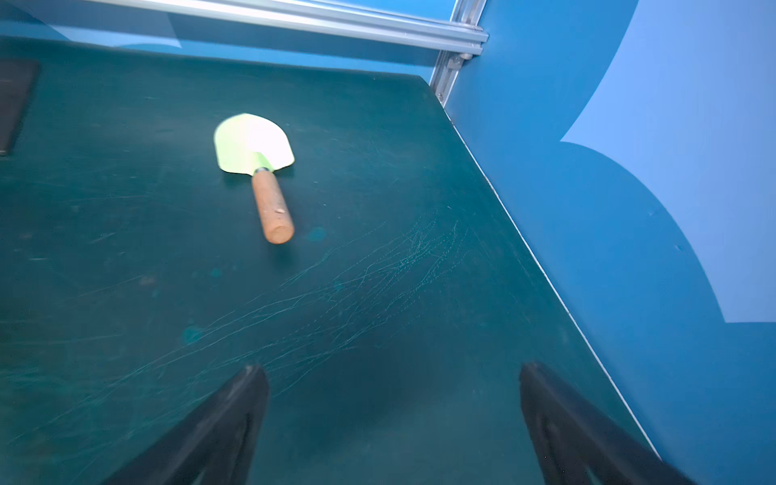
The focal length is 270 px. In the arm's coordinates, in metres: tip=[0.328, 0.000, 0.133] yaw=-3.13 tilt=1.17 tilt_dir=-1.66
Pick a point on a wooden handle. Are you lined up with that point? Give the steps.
Wooden handle: pixel (273, 207)
Where the gripper would land if it went straight down: (346, 435)
Error right in the image ≈ -0.088 m
Error up in the image ≈ 0.158 m
Image right, in the arm's axes = (cos(yaw), sin(yaw)) = (cos(-3.13), sin(-3.13)) = (-1.000, -0.012)
Image up, in the arm's axes = (-sin(yaw), cos(yaw)) = (0.012, -1.000)
Move = error right × image right + error up × image up = -0.088 × (-1.000, -0.012) + 0.158 × (0.012, -1.000) = (0.090, -0.157) m
Target = tip + move = (0.328, 0.000) + (0.090, -0.157) = (0.418, -0.157) m
Distance to move = √(0.090² + (-0.157)²) = 0.181 m
Lined up (within 0.02 m)? 0.181 ≥ 0.02, so no
